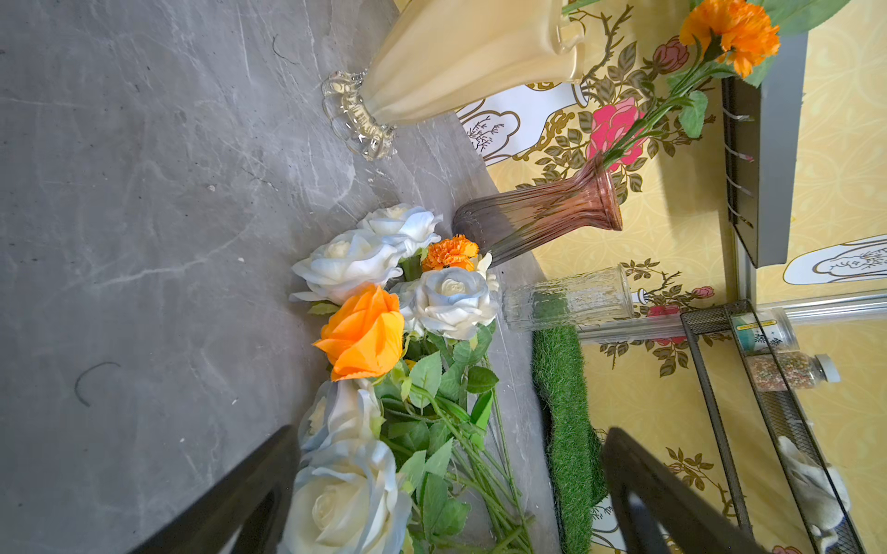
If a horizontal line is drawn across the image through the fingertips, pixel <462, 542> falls below it.
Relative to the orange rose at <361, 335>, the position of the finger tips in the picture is lower.
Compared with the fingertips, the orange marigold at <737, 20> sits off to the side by 23.6 centimetres right.
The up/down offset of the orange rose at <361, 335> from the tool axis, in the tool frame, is 4.1 centimetres down.
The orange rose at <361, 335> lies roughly 12.2 centimetres from the fingertips.
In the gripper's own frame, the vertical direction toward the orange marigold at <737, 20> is up.
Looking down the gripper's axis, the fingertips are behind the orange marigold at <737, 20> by 24.5 centimetres.
